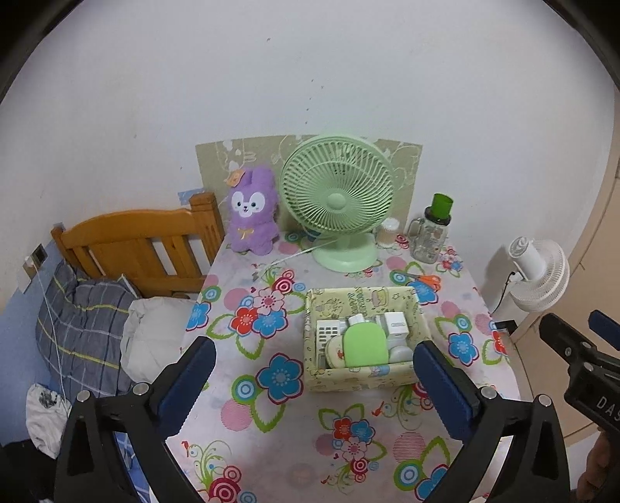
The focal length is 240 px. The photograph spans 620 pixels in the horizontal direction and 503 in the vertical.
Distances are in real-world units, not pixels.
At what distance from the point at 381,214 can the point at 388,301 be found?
0.167 m

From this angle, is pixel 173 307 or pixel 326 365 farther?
pixel 173 307

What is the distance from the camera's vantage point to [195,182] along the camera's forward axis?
0.588 meters

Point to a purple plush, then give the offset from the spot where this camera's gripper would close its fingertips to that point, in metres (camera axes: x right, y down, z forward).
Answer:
(252,211), offset (-0.148, -0.180, 0.430)

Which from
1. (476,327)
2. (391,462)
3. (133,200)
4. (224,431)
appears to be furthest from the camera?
(133,200)

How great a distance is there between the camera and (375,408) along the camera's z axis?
34.1 centimetres

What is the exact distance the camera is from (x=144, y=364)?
443mm

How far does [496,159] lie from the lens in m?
0.505

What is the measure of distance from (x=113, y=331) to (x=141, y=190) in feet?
1.656

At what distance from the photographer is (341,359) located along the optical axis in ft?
1.211

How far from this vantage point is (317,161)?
36.5 cm

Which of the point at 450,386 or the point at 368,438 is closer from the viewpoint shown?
the point at 450,386

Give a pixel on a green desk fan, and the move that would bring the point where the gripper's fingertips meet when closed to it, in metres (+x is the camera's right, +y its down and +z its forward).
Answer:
(337, 201), offset (0.044, -0.154, 0.271)

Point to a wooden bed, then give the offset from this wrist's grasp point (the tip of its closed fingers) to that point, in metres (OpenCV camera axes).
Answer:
(136, 248), offset (-0.652, -0.117, 0.570)

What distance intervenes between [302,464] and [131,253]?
0.884 metres

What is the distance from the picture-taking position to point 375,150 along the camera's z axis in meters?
0.345

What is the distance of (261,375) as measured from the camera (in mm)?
388

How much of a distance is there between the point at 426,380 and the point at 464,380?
21 mm

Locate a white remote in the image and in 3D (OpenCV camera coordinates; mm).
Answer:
(328, 335), at (28, 117, 419)

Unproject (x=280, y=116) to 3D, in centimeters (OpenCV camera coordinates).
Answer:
(-7.7, -36.9, 47.9)

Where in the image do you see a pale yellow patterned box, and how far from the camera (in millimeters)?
[364, 381], 321 millimeters

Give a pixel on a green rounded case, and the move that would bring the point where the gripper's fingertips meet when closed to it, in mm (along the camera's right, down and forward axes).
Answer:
[366,344], offset (89, 88, 241)

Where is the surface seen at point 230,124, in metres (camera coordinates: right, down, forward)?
(-0.204, -0.364, 0.483)
